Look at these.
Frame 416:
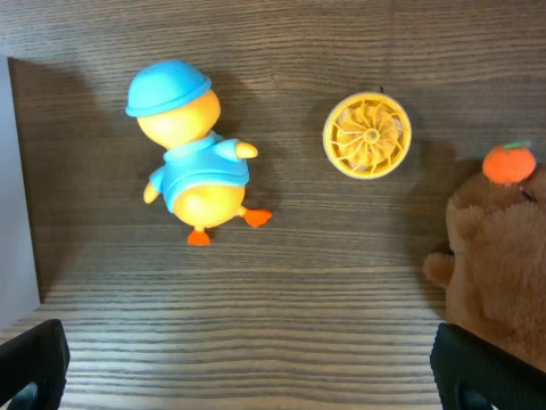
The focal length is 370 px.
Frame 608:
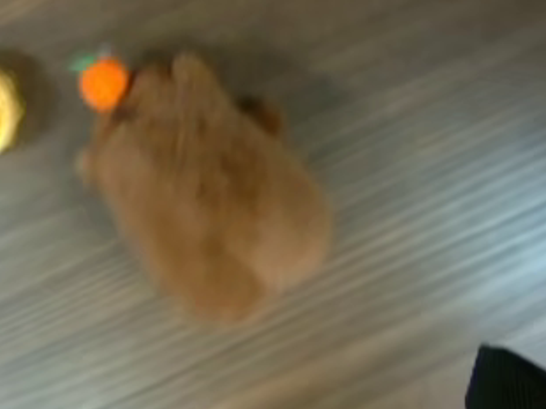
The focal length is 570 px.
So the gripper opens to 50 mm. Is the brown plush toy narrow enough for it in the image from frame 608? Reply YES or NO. NO
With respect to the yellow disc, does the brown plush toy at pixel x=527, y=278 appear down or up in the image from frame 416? down
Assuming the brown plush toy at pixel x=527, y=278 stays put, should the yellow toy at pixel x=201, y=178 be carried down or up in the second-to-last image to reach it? down
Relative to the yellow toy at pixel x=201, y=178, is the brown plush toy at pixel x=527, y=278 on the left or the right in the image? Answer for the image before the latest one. right
